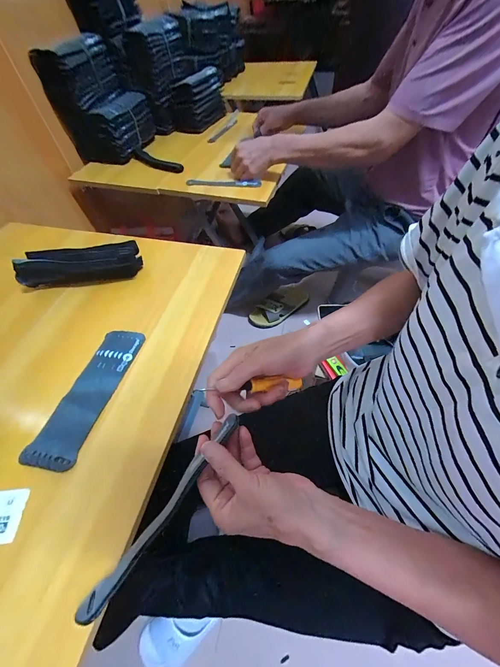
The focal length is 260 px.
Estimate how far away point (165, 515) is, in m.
0.23
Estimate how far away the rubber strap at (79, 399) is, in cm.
36.4
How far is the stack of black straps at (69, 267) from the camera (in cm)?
48.1
